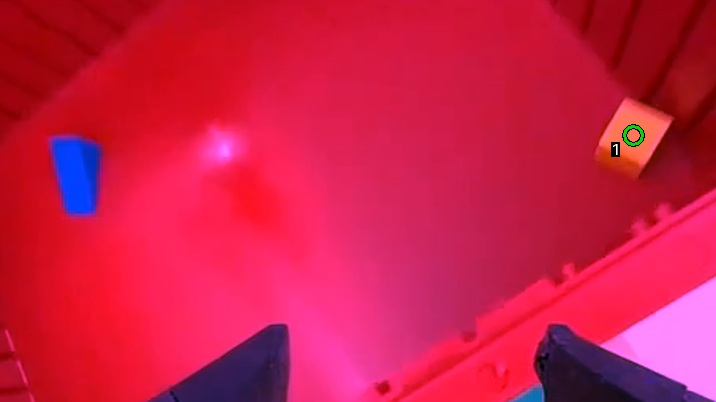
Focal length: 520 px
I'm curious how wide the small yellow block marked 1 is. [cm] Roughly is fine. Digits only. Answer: 3
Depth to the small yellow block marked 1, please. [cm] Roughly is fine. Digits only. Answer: 31
